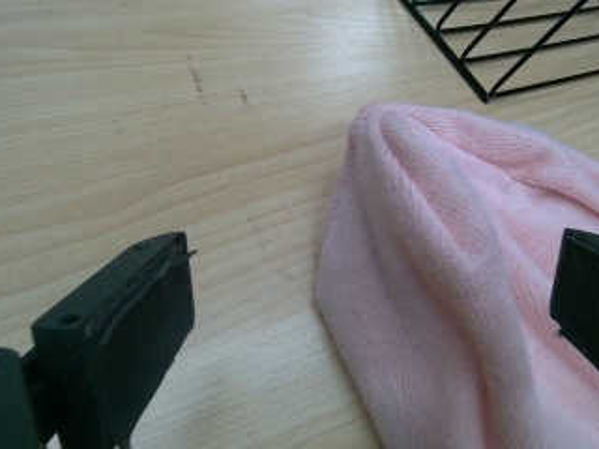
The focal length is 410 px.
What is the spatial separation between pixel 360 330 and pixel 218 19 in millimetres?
202

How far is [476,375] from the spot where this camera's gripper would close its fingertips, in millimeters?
66

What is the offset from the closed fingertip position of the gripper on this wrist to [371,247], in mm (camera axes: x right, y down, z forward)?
(13, 3, 60)

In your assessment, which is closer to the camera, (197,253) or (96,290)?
(96,290)

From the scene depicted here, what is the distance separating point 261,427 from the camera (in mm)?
140

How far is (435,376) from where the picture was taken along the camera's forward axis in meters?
0.14

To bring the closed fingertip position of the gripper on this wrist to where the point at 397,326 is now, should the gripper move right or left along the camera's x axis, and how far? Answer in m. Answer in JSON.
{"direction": "right", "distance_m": 0.020}

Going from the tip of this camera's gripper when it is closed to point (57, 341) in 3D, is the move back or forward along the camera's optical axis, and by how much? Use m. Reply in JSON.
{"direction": "back", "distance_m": 0.052}

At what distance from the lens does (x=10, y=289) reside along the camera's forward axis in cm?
15.6

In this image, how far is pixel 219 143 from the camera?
0.20m

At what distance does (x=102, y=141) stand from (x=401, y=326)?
15.7 cm

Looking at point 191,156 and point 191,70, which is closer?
point 191,156

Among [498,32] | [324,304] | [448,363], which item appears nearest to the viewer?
[448,363]

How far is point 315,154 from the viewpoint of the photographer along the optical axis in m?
0.20

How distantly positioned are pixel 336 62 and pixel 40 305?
0.19m

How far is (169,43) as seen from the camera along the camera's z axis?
0.763 feet

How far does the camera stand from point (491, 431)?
0.434ft

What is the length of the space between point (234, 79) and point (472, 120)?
0.418 feet

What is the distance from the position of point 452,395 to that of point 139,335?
0.11 metres

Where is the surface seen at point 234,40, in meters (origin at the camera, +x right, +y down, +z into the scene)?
(-0.037, -0.108, 0.241)

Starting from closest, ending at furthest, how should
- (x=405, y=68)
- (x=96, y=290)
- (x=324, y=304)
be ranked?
1. (x=96, y=290)
2. (x=324, y=304)
3. (x=405, y=68)

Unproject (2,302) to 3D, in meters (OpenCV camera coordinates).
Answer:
(-0.106, 0.028, 0.153)

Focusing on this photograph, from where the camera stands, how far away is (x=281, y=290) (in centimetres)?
16.6

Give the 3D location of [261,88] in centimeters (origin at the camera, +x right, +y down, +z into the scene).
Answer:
(-2.0, -7.4, 22.3)

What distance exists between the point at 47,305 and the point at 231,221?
0.07 metres

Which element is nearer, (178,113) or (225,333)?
(225,333)

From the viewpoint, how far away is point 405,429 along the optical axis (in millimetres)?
140
